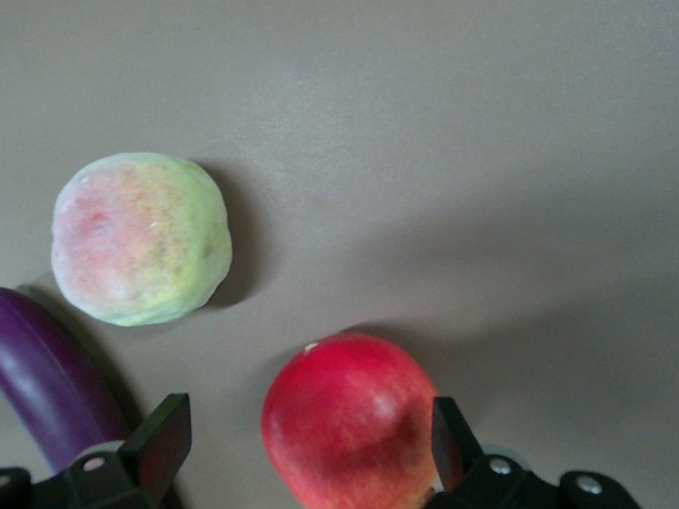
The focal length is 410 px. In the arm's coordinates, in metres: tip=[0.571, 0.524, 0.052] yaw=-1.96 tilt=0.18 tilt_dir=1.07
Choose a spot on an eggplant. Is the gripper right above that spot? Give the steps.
Eggplant: at (48, 387)
Going straight down, the gripper lands at: (315, 405)
Offset right in the image ≈ -0.148 m
Offset up in the image ≈ -0.011 m (as if seen from straight overhead; perspective puts the point's pixel above the landing spot)
Image right, in the arm's axes = (cos(yaw), sin(yaw)) = (cos(-1.96), sin(-1.96)) = (-0.379, -0.925)
Image up, in the arm's axes = (-sin(yaw), cos(yaw)) = (0.925, -0.379)
Move = offset right × image right + offset up × image up = -0.148 × (-0.379, -0.925) + (-0.011) × (0.925, -0.379) = (0.046, 0.141) m
Goal = tip + move = (0.571, 0.524) + (0.046, 0.141) = (0.617, 0.665) m
Length of the move = √(0.046² + 0.141²) = 0.148 m
Lined up (within 0.02 m)? 0.148 ≥ 0.02, so no
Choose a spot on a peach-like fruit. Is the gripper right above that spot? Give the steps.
Peach-like fruit: at (141, 239)
Going straight down, the gripper lands at: (315, 405)
Offset right in the image ≈ -0.065 m
Offset up in the image ≈ 0.067 m
Image right, in the arm's axes = (cos(yaw), sin(yaw)) = (cos(-1.96), sin(-1.96)) = (-0.379, -0.925)
Image up, in the arm's axes = (-sin(yaw), cos(yaw)) = (0.925, -0.379)
Move = offset right × image right + offset up × image up = -0.065 × (-0.379, -0.925) + 0.067 × (0.925, -0.379) = (0.087, 0.035) m
Goal = tip + move = (0.571, 0.524) + (0.087, 0.035) = (0.658, 0.559) m
Length of the move = √(0.087² + 0.035²) = 0.094 m
Lined up (within 0.02 m)? 0.094 ≥ 0.02, so no
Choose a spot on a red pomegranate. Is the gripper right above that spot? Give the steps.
Red pomegranate: at (349, 423)
Going straight down, the gripper lands at: (315, 405)
Offset right in the image ≈ 0.016 m
Offset up in the image ≈ 0.000 m
Image right, in the arm's axes = (cos(yaw), sin(yaw)) = (cos(-1.96), sin(-1.96)) = (-0.379, -0.925)
Image up, in the arm's axes = (-sin(yaw), cos(yaw)) = (0.925, -0.379)
Move = offset right × image right + offset up × image up = 0.016 × (-0.379, -0.925) + 0.000 × (0.925, -0.379) = (-0.006, -0.015) m
Goal = tip + move = (0.571, 0.524) + (-0.006, -0.015) = (0.565, 0.509) m
Length of the move = √((-0.006)² + (-0.015)²) = 0.016 m
Lined up (within 0.02 m)? 0.016 < 0.02, so yes
